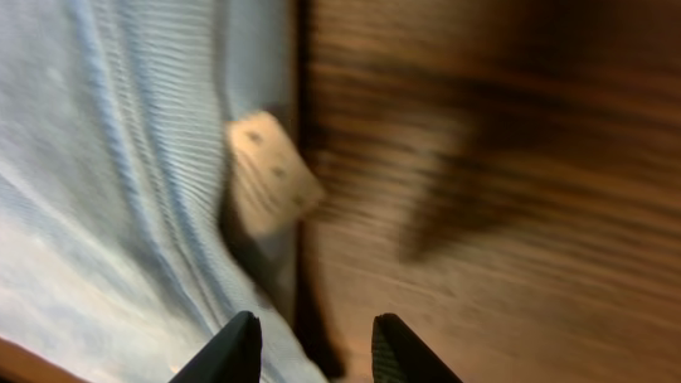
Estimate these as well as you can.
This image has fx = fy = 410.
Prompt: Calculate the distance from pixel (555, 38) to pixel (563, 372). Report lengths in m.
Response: It's about 0.088 m.

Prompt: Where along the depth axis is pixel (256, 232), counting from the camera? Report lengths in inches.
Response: I'd say 4.3 in.

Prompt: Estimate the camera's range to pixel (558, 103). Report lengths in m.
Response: Estimated at 0.073 m.

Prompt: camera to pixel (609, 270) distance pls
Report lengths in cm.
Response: I'd say 9.0 cm.

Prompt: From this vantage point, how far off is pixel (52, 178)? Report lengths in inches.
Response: I'd estimate 4.8 in.

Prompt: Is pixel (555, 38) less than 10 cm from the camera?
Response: yes

